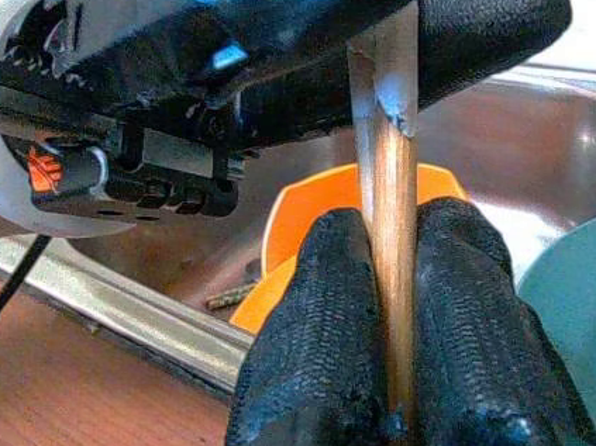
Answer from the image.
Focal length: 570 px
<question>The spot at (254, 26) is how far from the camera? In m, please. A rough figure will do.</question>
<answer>Around 0.07 m.</answer>
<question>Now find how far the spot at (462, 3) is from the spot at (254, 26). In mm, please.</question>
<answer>Around 44 mm.</answer>
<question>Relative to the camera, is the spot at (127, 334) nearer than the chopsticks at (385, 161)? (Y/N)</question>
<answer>N.</answer>
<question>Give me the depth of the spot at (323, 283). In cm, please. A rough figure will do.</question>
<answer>Around 7 cm.</answer>
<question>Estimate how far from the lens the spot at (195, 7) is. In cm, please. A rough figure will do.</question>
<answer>Around 7 cm.</answer>
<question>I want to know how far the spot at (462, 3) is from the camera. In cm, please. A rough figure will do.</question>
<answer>Around 10 cm.</answer>
